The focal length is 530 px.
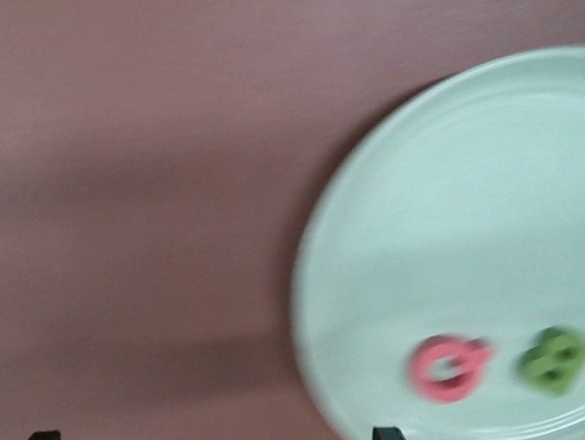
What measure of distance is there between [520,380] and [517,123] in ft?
0.398

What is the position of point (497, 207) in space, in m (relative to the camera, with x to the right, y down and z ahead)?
(0.089, -0.005, 0.236)

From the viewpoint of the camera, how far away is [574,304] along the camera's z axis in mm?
249

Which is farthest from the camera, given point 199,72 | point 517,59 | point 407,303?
point 407,303

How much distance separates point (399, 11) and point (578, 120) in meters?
0.087

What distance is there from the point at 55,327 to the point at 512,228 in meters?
0.216

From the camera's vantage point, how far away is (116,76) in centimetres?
21.9

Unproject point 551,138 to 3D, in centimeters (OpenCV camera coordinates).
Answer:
(10.8, -3.4, 23.0)

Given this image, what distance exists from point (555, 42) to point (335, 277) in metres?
0.132

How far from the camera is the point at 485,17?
222 mm

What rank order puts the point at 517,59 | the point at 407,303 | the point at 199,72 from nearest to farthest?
1. the point at 517,59
2. the point at 199,72
3. the point at 407,303

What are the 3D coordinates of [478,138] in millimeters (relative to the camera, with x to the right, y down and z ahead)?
(77, -34, 228)

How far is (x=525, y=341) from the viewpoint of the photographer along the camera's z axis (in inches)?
9.90

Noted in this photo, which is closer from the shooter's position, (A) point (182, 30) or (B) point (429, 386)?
(A) point (182, 30)

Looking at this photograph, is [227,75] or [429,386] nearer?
[227,75]

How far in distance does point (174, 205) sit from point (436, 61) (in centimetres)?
12.6

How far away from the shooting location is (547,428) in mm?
258

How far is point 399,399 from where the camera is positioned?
0.826 ft

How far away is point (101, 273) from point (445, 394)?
0.172 metres

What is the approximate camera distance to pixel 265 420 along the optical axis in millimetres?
260

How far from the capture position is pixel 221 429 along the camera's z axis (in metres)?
0.261

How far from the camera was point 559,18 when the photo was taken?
0.224 meters

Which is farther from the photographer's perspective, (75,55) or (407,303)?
(407,303)
